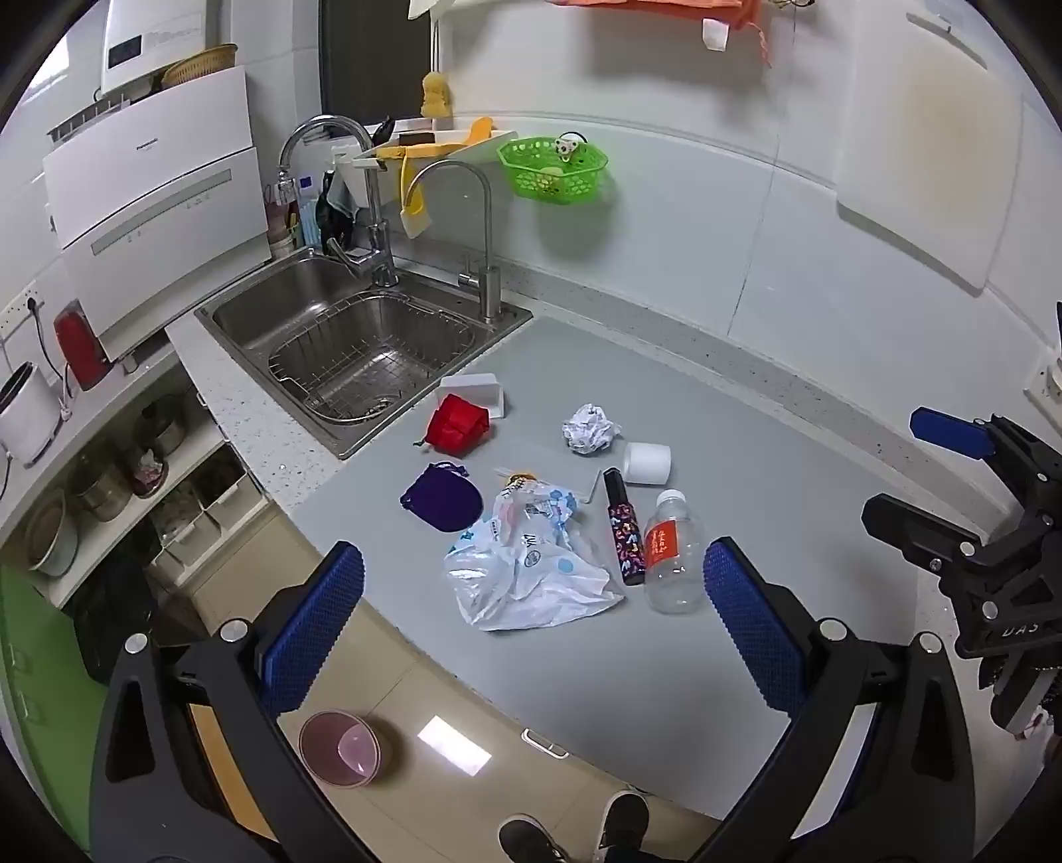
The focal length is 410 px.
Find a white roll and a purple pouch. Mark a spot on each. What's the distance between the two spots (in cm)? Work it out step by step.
White roll: pixel (647, 463), depth ≈ 41.4 cm
Purple pouch: pixel (444, 498), depth ≈ 41.0 cm
Difference in the image plane ≈ 21.4 cm
Depth difference = 41.4 - 41.0 = 0.4 cm
Distance = √(difference in the image plane² + depth difference²) = √(21.4² + 0.4²) = 21.4 cm
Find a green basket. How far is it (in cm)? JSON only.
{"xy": [539, 175], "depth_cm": 46.0}
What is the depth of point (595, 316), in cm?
66.0
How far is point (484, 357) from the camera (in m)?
0.589
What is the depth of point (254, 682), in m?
0.054
